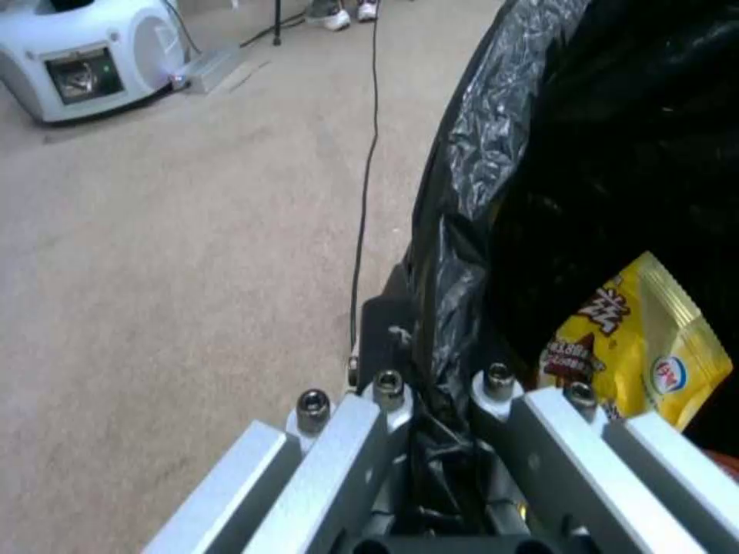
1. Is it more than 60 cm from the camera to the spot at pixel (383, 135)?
yes
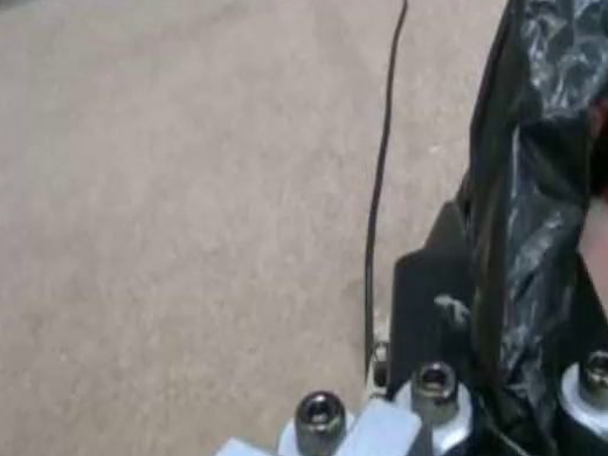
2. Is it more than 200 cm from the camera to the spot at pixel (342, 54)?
no
